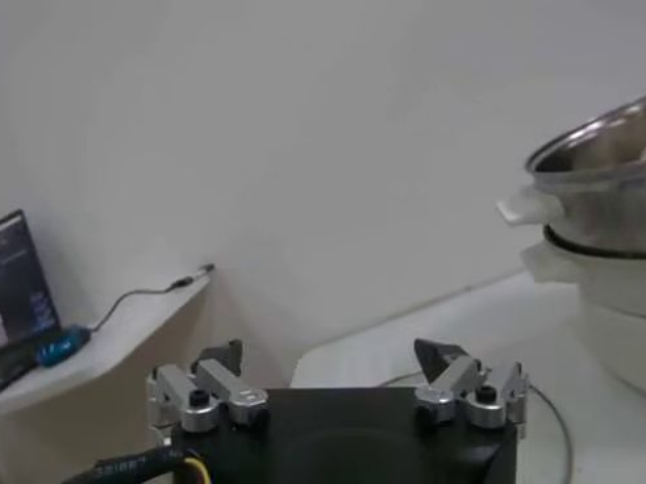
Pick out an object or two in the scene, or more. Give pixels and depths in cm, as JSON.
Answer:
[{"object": "steamer", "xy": [630, 184], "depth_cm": 30.2}]

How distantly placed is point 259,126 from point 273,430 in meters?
0.636

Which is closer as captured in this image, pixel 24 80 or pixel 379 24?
pixel 379 24

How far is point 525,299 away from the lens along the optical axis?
0.637 metres

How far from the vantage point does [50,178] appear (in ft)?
2.586

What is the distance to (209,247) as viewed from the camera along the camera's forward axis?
0.779 meters

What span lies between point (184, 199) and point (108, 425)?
20.24 inches

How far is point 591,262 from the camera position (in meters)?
0.355

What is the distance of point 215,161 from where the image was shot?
74.5 cm

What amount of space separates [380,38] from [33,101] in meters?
0.622

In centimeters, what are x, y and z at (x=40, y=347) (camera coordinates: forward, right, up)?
(55.6, -37.8, -14.1)

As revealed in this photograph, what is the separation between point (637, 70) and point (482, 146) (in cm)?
23.2

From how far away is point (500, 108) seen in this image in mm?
681

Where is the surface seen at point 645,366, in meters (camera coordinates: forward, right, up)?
(0.361, 0.262, -0.101)

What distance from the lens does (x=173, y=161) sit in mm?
754

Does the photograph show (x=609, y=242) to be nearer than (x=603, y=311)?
Yes

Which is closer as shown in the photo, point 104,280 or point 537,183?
point 537,183

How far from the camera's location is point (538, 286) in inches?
25.89
